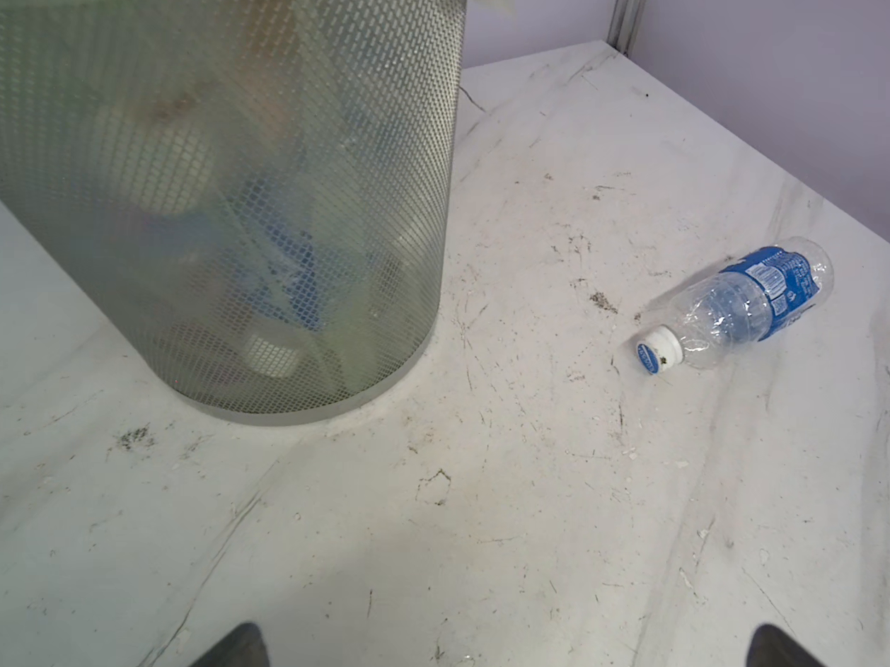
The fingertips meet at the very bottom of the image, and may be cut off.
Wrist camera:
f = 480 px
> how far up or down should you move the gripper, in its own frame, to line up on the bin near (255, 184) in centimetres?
The bin near (255, 184) is 6.8 centimetres up.
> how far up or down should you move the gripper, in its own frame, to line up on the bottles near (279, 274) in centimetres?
The bottles near (279, 274) are 2.9 centimetres up.
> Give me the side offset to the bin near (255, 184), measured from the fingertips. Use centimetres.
Should be 10.0 centimetres to the left.
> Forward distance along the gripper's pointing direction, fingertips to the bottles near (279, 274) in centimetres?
Something like 16.0 centimetres.
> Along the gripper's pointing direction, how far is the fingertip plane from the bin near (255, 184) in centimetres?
13.6 centimetres or so.
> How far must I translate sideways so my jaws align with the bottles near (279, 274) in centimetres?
Best guess: 11.0 centimetres to the left.
